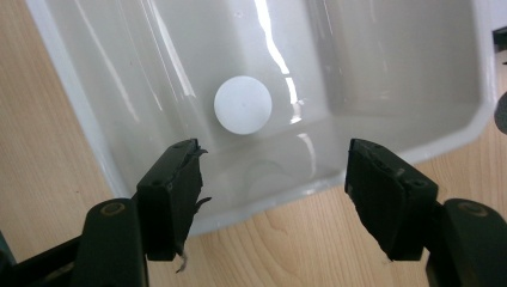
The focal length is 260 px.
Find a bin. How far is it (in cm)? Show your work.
Position in the image: (96, 133)
Opposite edges: (77, 117), (489, 117)
Size in pixels = 489 − 77 = 412 px
Actual size ≈ 18.5 cm
Depth = focal length × actual size / size in pixels = 260 × 18.5 / 412 = 11.7 cm
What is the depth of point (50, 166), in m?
0.231
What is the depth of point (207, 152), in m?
0.235
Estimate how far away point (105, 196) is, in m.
0.240
